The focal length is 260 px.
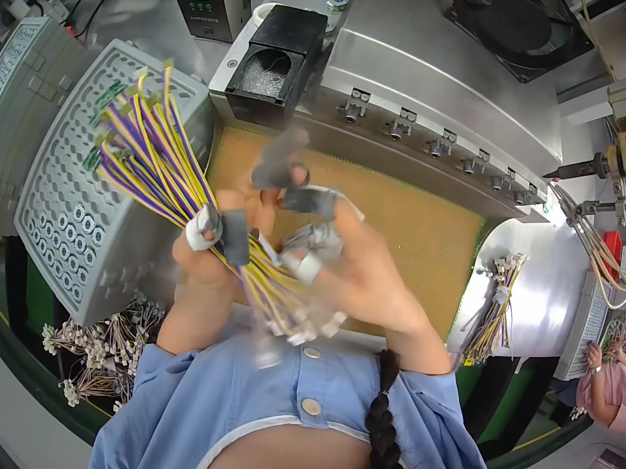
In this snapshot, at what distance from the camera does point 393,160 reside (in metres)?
0.348

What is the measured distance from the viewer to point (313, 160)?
1.180ft

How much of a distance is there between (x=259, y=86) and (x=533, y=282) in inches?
29.11

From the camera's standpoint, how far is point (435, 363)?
264mm

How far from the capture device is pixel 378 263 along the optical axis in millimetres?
183

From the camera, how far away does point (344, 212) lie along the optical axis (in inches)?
7.28

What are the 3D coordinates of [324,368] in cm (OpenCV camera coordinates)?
(1.0, 13.3, 23.5)

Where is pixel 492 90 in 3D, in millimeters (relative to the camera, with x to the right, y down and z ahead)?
(246, -202, 257)

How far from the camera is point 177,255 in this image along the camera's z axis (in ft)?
0.551

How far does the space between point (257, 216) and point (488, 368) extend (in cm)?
104.6

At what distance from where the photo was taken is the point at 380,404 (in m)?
0.201

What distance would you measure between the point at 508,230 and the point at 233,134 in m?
0.603

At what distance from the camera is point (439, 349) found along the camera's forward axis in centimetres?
27.1

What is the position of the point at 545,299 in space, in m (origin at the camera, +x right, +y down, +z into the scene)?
(0.643, 0.185, 0.492)

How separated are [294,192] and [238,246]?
5.6cm

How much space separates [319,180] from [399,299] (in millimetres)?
225

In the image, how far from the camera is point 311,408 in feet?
0.625
